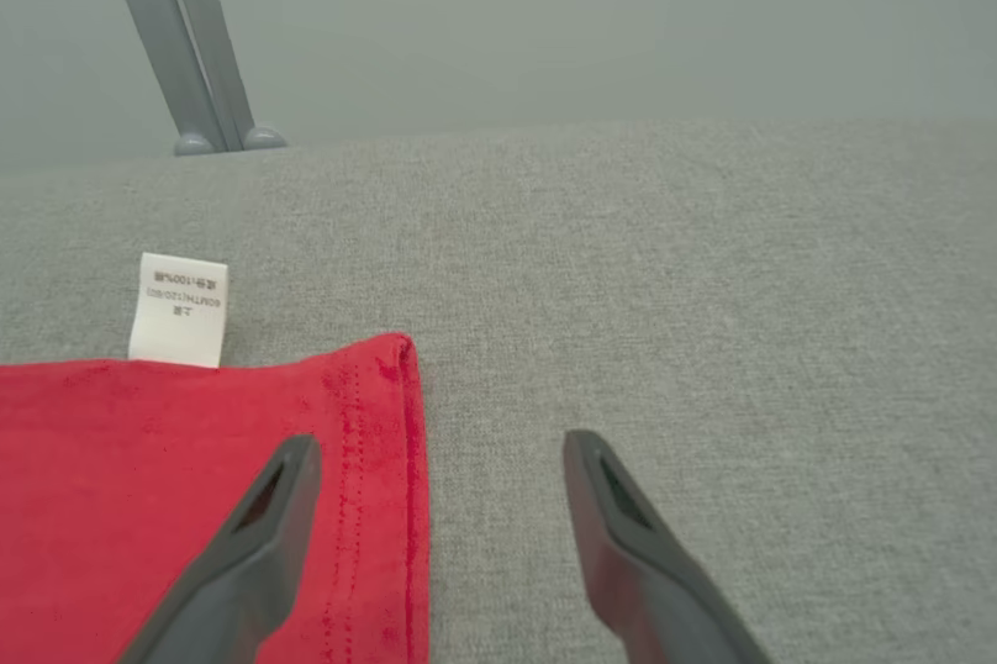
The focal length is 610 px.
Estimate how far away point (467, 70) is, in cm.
52.8
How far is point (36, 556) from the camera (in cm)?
15.0
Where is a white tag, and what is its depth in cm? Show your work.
Location: (180, 310)
Endpoints: (173, 362), (187, 258)
Size in pixels = sqrt((187 - 173)**2 + (362 - 258)**2) = 105 px
True size ~ 3.2 cm
Depth = focal length * true size / size in pixels = 610 * 3.2 / 105 = 18.6 cm
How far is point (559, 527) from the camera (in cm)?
15.1
